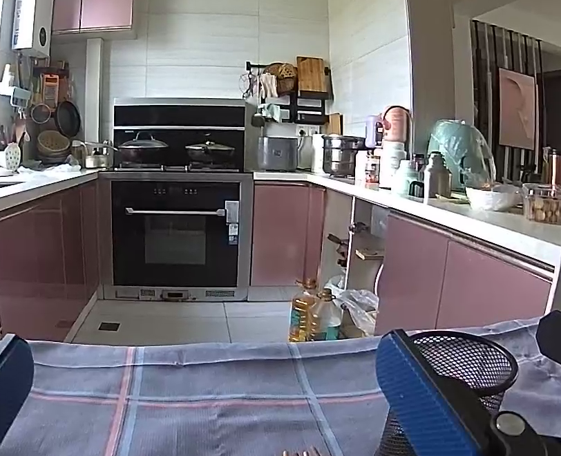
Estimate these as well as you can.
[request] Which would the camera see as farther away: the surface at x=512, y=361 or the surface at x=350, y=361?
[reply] surface at x=350, y=361
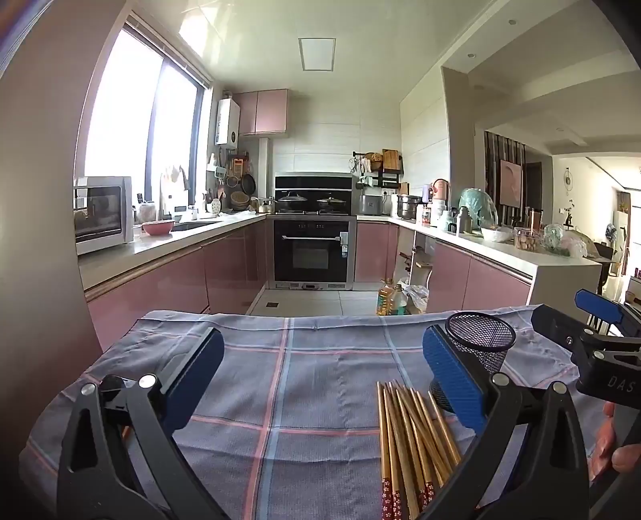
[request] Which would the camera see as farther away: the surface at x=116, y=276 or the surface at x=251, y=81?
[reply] surface at x=251, y=81
